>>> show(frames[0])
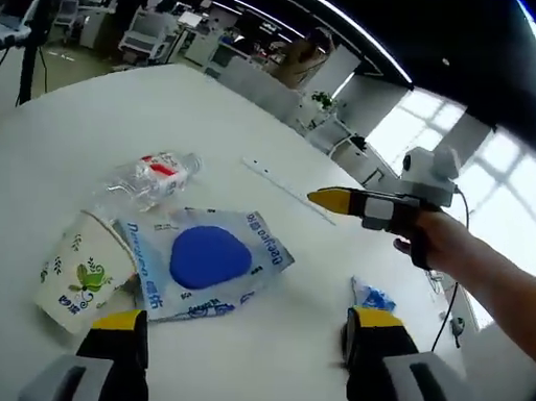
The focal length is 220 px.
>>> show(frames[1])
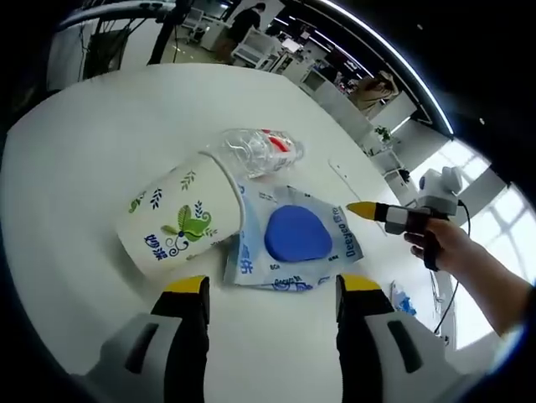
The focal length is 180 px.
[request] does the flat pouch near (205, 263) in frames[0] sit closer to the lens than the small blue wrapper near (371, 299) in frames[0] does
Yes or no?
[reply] Yes.
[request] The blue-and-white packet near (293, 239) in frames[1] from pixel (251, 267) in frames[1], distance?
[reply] 66 millimeters.
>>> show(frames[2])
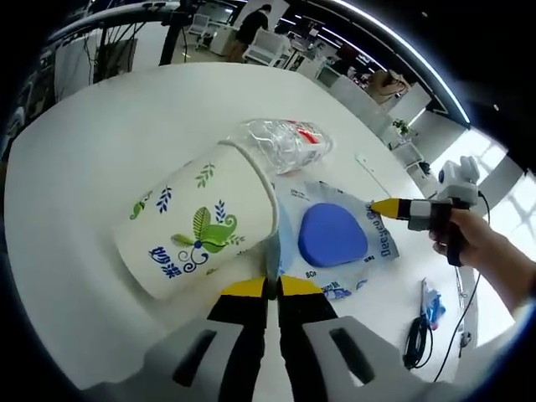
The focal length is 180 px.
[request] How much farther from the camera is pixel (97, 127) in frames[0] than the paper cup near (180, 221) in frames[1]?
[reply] 179 millimeters.
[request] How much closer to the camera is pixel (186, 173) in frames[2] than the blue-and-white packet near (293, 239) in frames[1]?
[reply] 121 millimeters.
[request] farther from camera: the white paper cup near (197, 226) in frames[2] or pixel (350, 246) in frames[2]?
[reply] Pixel (350, 246) in frames[2].
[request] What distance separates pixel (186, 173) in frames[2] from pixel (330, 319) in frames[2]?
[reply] 96 millimeters.
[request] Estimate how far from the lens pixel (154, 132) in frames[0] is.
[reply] 357 millimeters.
